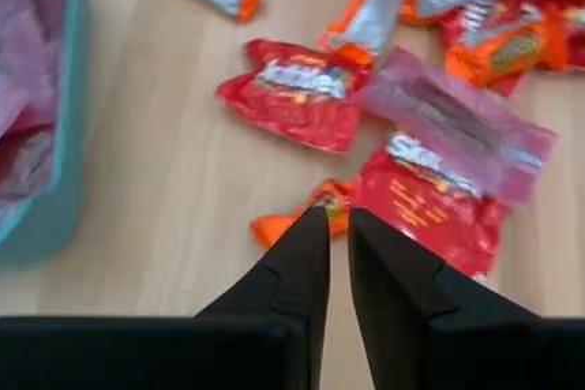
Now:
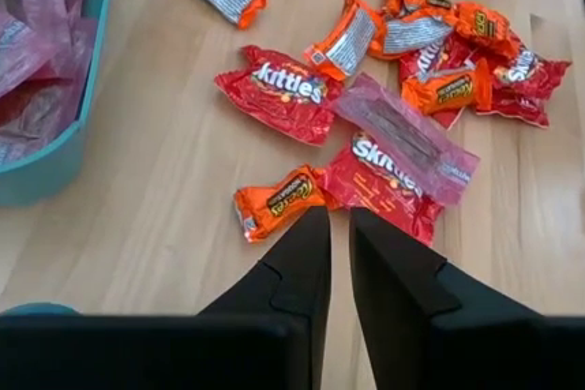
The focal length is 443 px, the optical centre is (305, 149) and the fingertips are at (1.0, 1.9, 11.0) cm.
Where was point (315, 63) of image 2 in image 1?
[333, 48]
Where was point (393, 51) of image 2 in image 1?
[429, 13]
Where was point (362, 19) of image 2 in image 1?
out of view
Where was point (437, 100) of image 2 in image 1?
[492, 68]
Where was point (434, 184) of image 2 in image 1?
[495, 178]
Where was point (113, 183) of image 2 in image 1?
[119, 231]
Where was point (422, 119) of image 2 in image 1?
[475, 94]
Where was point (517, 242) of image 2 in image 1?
out of view
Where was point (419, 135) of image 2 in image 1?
[472, 117]
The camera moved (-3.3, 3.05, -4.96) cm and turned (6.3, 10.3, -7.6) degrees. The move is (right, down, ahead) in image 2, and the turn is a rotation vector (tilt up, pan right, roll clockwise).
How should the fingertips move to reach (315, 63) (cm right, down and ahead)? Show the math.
Match in image 1: (333, 48)
Lens distortion: small
Corrected for the turn = (333, 48) rotated by (-6.3, -10.3, 7.6) degrees = (263, 97)
Shift in x = 263 − 315 = -52 px
Pixels from centre = 263 − 305 = -42 px
Depth = (focal length × move right − pixels from centre × move ahead) ÷ shift = (443 × (-3.3) − (-42) × (-4.96)) ÷ (-52) = (-1461.9 − 208.32) ÷ (-52) = -1670.22 ÷ (-52) = 32.1 cm
Right of the camera = (x − centre x) × depth ÷ focal length = (315 − 305) × 32.1 ÷ 443 = 0.7 cm
Down from the camera = (y − centre y) × depth ÷ focal length = (63 − 149) × 32.1 ÷ 443 = -6.2 cm
Offset = (right, down, depth) − fingertips = (0.7, -6.2, 32.1) − (1.0, 1.9, 11.0) = (-0.3, -8.1, 21.1) cm
Between the fingers? no
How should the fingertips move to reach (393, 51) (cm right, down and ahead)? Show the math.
Match in image 1: (429, 13)
Lens distortion: small
Corrected for the turn = (429, 13) rotated by (-6.3, -10.3, 7.6) degrees = (357, 80)
Shift in x = 357 − 393 = -36 px
Pixels from centre = 357 − 305 = 52 px
Depth = (focal length × move right − pixels from centre × move ahead) ÷ shift = (443 × (-3.3) − 52 × (-4.96)) ÷ (-36) = (-1461.9 − (-257.92)) ÷ (-36) = -1203.98 ÷ (-36) = 33.4 cm
Right of the camera = (x − centre x) × depth ÷ focal length = (393 − 305) × 33.4 ÷ 443 = 6.6 cm
Down from the camera = (y − centre y) × depth ÷ focal length = (51 − 149) × 33.4 ÷ 443 = -7.4 cm
Offset = (right, down, depth) − fingertips = (6.6, -7.4, 33.4) − (1.0, 1.9, 11.0) = (5.6, -9.3, 22.4) cm
Between the fingers? no
